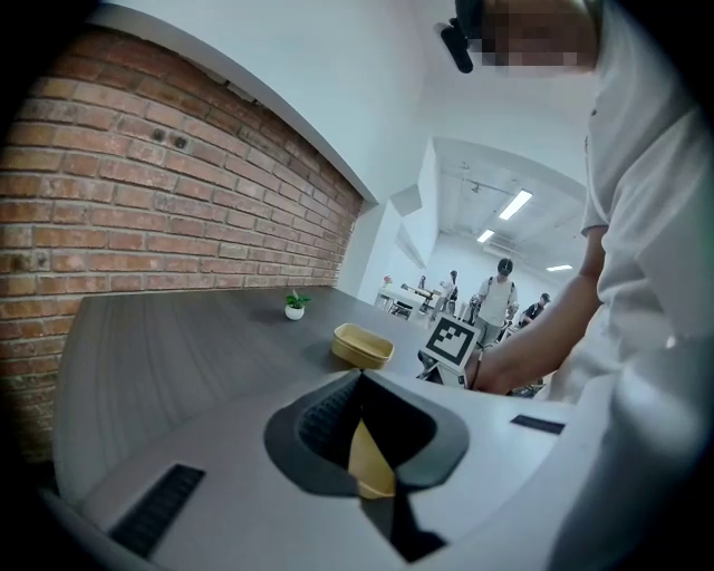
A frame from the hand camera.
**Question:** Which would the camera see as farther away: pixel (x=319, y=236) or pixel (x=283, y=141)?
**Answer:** pixel (x=319, y=236)

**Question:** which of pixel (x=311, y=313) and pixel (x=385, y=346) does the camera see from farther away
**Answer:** pixel (x=311, y=313)

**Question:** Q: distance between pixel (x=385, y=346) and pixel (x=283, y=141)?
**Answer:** ~0.850 m

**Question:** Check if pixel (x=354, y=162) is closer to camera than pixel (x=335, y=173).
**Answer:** yes

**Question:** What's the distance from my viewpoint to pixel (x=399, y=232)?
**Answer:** ~1.909 m

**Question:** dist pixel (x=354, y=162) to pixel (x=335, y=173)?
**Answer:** ~0.154 m

